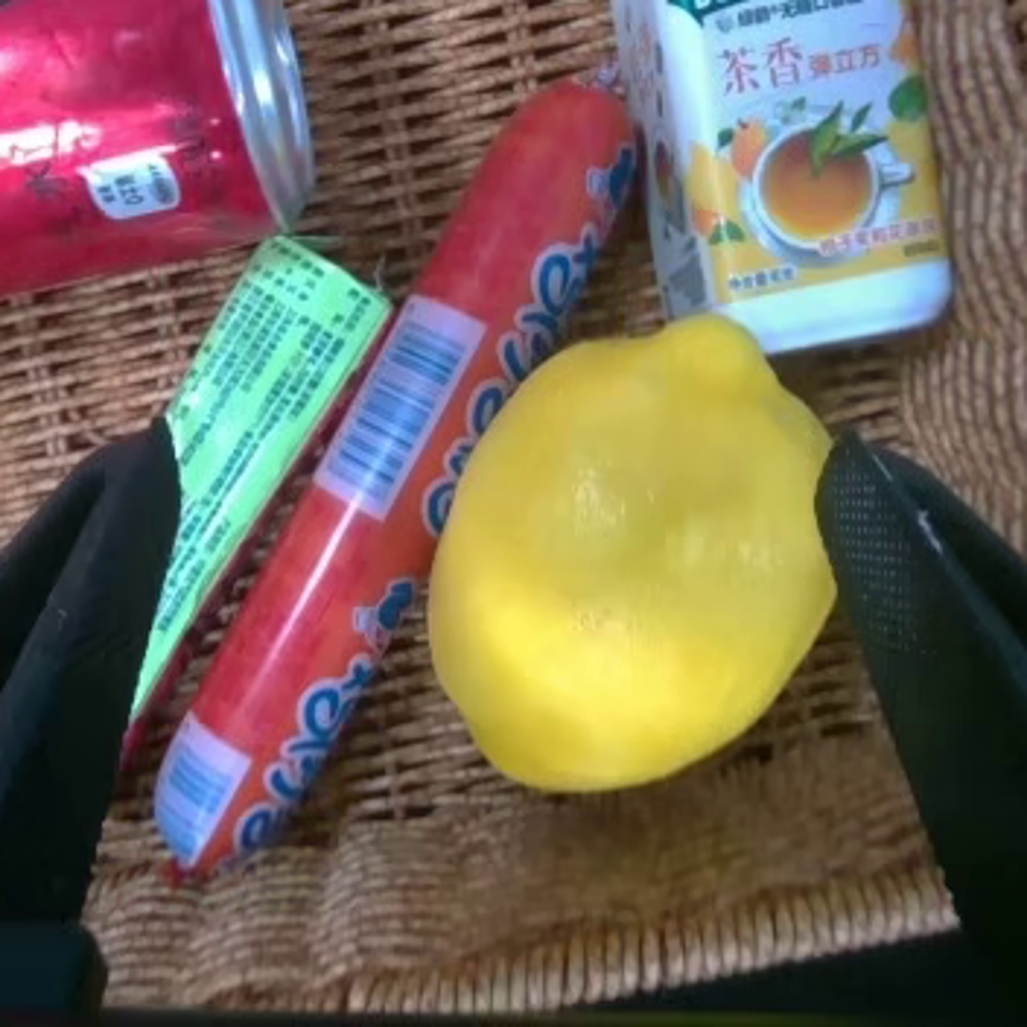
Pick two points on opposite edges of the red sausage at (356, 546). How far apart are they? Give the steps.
Physical size ≈ 17.2 cm
Endpoints: (176, 870), (613, 85)
Size in pixels = √((613 − 176)² + (870 − 85)²) = 898 px
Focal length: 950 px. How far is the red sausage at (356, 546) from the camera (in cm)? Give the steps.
Depth = focal length × physical size ÷ size in pixels = 950 × 17.2 ÷ 898 = 18.2 cm
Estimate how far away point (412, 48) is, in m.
0.203
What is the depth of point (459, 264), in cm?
17.8
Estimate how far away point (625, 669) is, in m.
0.144
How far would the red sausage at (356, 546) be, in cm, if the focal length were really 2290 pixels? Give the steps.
Depth = focal length × physical size ÷ size in pixels = 2290 × 17.2 ÷ 898 = 43.9 cm
